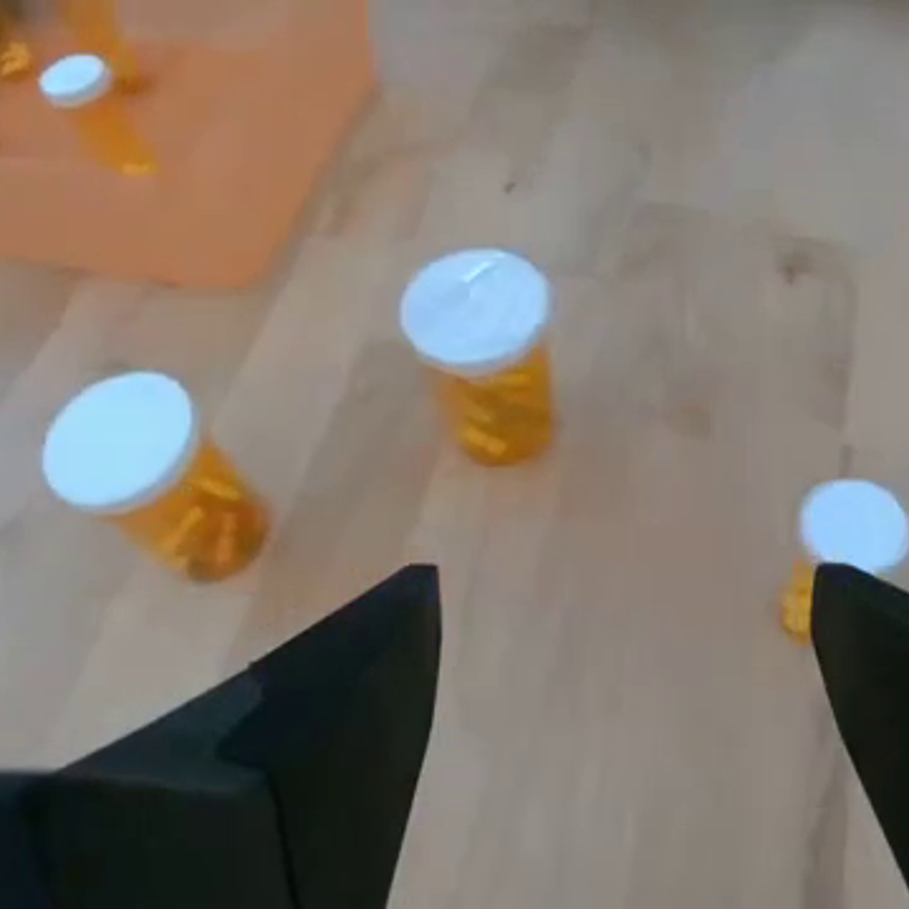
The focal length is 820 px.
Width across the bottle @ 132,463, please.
42 millimetres

